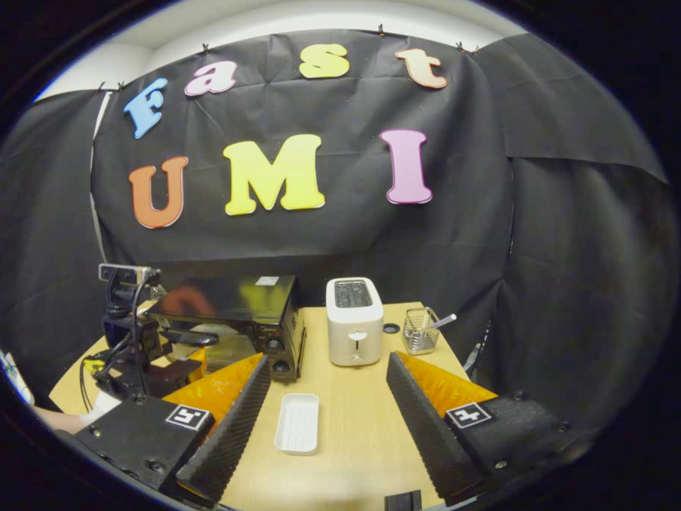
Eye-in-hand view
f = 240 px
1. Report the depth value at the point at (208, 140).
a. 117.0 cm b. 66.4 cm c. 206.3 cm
b. 66.4 cm
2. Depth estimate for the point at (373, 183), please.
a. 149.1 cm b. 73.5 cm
b. 73.5 cm
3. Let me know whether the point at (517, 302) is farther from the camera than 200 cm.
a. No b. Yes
a. No
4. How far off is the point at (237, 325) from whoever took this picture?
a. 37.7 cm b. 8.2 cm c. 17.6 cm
a. 37.7 cm
